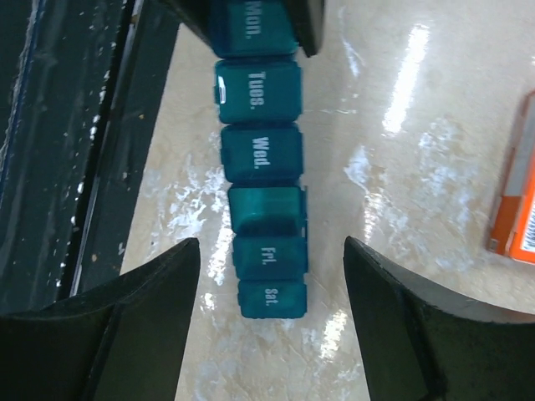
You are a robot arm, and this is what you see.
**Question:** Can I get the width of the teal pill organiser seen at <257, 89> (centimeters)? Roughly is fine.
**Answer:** I'd estimate 3 centimeters.

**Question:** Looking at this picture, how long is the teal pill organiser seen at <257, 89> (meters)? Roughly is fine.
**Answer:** Best guess, 0.04 meters.

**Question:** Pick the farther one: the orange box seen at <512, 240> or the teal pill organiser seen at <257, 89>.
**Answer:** The orange box, it's more distant.

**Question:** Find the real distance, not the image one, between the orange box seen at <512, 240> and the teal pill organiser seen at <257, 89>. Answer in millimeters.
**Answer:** About 156 millimeters, straight-line.

